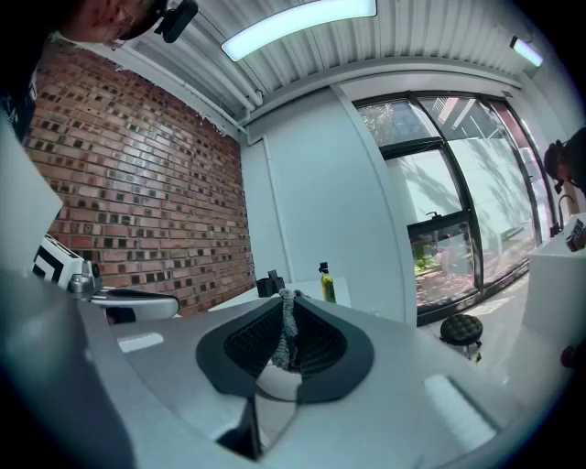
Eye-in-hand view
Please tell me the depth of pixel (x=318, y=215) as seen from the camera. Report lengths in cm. 109.2
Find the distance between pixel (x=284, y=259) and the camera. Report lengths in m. 1.176
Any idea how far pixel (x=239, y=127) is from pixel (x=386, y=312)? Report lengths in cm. 224.4
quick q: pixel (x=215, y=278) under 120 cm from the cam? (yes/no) Yes.
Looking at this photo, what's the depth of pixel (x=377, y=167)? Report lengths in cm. 90.4
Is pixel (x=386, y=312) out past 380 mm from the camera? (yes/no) Yes.
